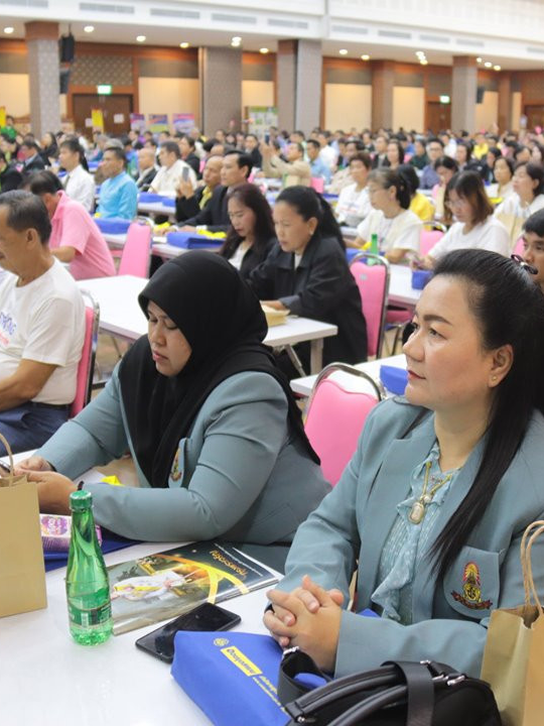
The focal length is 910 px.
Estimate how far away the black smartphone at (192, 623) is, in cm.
156.7
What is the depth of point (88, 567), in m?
1.509
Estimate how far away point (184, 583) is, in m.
1.746
